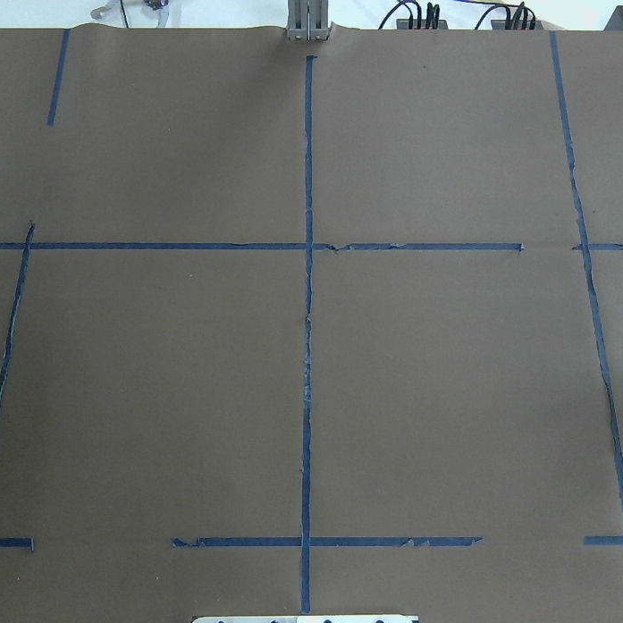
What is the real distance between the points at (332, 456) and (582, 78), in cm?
73.5
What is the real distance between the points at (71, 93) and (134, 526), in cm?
67.4
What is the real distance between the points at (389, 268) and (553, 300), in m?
0.235
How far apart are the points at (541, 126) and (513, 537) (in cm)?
62.1
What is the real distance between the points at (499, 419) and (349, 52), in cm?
63.7
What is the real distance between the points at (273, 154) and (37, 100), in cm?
39.1
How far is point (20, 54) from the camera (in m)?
1.021
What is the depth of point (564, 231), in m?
0.908
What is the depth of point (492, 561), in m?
0.755
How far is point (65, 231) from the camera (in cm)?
90.0
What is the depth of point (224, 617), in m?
0.717
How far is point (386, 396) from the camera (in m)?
0.822
